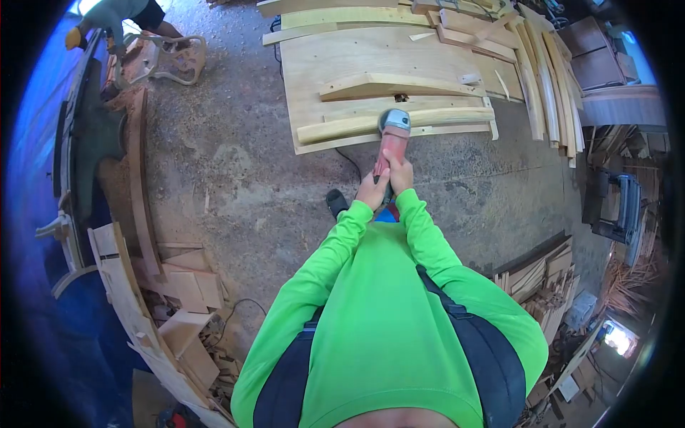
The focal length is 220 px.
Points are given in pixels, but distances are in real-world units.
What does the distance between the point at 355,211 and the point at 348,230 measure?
1.79 inches

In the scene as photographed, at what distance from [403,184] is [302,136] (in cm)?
31.2

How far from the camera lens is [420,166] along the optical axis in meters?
1.417

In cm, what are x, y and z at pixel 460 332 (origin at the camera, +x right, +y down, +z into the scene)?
(13.5, 14.2, 19.1)

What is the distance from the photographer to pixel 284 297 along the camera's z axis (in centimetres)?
38.5

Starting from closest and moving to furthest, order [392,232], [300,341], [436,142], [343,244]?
[300,341] → [343,244] → [392,232] → [436,142]

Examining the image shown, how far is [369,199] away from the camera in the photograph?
490mm

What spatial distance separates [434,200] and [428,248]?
1116mm

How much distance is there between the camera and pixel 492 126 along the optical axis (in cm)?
62.0

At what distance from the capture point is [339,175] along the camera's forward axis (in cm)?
144.2

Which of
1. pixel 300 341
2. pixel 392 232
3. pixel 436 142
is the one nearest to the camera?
pixel 300 341

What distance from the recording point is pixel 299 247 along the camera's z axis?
148.0cm

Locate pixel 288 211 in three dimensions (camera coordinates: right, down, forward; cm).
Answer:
(-35.3, 3.2, 145.2)

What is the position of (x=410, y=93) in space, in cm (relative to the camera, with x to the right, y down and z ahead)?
(21.5, -35.2, 58.9)

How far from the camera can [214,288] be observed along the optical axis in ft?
4.660

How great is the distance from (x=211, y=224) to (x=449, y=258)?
1.602m

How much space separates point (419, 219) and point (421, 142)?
1.108 meters

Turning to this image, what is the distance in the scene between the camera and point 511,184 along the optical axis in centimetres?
139.6

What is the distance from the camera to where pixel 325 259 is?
0.451m

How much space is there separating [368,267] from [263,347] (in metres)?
0.229

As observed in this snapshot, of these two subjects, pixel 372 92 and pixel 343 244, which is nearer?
pixel 343 244

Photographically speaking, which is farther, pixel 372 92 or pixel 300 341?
pixel 372 92
